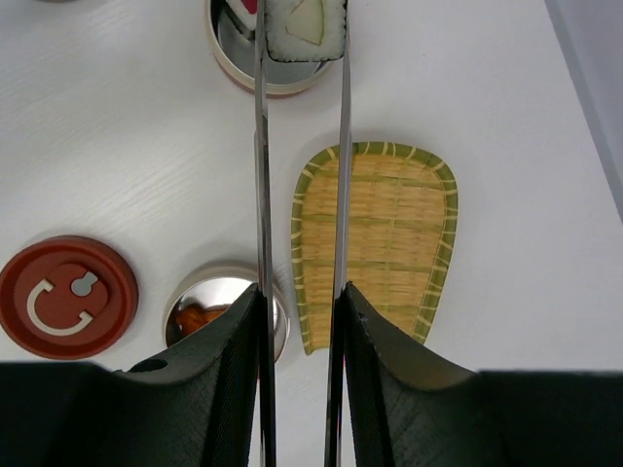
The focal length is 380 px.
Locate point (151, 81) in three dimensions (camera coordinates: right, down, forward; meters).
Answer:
(-0.144, -0.140, 0.340)

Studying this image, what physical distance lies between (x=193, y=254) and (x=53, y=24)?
22.8 cm

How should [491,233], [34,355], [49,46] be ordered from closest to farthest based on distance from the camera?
1. [49,46]
2. [34,355]
3. [491,233]

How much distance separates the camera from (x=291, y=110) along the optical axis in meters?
0.367

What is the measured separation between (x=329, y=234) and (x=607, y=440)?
1.170 ft

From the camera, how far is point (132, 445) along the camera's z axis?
0.150ft

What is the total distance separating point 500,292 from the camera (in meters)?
0.448

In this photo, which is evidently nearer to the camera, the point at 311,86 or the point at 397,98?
the point at 311,86

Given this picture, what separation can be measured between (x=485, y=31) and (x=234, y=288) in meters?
0.369

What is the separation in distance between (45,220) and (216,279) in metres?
0.163

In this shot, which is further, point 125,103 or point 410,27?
point 410,27

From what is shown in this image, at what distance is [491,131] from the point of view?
0.411m

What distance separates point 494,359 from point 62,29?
0.562 m

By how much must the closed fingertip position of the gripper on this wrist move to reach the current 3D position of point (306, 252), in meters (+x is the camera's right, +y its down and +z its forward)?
(-0.001, -0.005, 0.220)

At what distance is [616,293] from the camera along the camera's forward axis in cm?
48.2

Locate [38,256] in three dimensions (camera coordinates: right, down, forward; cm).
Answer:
(-24.3, 1.7, 33.5)

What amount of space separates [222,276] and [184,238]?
0.057m

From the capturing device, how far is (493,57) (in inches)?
15.63

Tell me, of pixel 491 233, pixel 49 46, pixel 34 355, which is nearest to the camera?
pixel 49 46

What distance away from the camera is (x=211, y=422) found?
68 millimetres

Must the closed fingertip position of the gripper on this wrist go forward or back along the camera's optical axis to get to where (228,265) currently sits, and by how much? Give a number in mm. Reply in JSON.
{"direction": "forward", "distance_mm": 231}

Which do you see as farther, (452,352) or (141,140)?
(452,352)

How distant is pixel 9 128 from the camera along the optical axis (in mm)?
325

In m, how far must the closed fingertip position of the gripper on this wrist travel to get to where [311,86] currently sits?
0.248

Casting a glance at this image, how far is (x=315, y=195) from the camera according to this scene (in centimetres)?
36.5

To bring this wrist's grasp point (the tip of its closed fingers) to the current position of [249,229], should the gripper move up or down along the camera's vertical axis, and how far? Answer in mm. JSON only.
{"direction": "up", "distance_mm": 28}

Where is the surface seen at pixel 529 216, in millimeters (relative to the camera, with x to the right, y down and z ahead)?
(252, -23, 437)
